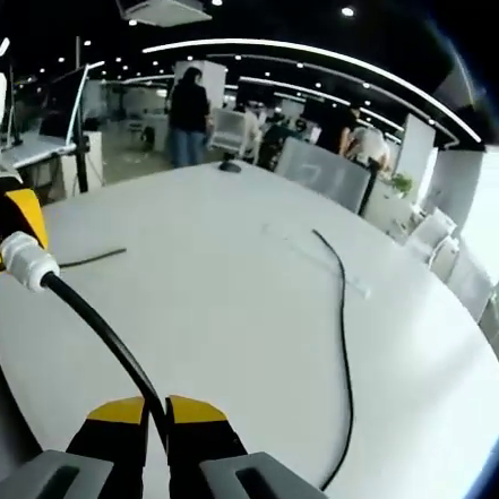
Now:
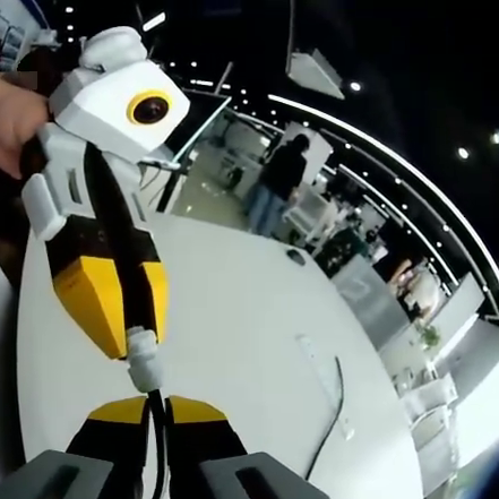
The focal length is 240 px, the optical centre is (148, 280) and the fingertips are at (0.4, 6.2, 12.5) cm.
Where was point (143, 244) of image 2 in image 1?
[6, 184]
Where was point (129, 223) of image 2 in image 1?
out of view
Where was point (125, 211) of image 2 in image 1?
out of view
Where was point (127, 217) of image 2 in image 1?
out of view
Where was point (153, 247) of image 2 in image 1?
[18, 183]
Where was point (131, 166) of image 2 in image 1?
out of view
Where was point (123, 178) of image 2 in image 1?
out of view
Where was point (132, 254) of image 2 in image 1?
out of view
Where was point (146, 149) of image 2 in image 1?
out of view
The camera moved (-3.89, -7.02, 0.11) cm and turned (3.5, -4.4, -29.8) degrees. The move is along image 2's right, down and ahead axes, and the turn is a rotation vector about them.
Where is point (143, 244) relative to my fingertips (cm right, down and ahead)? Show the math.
Match in image 1: (6, 184)
Lens distortion: too large to triangulate
Depth ≈ 13.8 cm
Right of the camera = (x - centre x) · depth / focal length = (143 - 148) · 13.8 / 240 = -0.3 cm
Down from the camera = (y - centre y) · depth / focal length = (244 - 280) · 13.8 / 240 = -2.1 cm
From the fingertips = (right, down, depth) - fingertips = (-0.3, -2.1, 13.8) - (0.4, 6.2, 12.5) = (-0.7, -8.3, 1.3) cm
Between the fingers? no
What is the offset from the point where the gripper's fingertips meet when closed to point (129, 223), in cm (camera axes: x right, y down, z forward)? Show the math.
Match in image 1: out of view, so can't triangulate
Depth ≈ 13.7 cm
Right of the camera = (x - centre x) · depth / focal length = (129 - 148) · 13.7 / 240 = -1.1 cm
Down from the camera = (y - centre y) · depth / focal length = (223 - 280) · 13.7 / 240 = -3.3 cm
From the fingertips = (right, down, depth) - fingertips = (-1.1, -3.3, 13.7) - (0.4, 6.2, 12.5) = (-1.5, -9.5, 1.2) cm
Between the fingers? no
